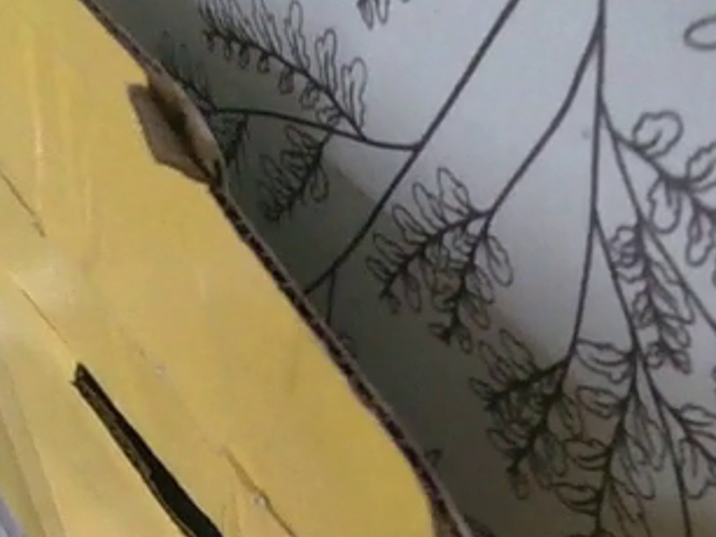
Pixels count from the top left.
I'd like the distance from the camera to point (472, 379).
78 mm
If I'm looking through this camera, how far away is point (441, 416)?
84 mm
What's the z-distance of point (588, 262) from the camera?
62 mm
Work out how far point (271, 218) is from the camera's viewpoint.
97 mm
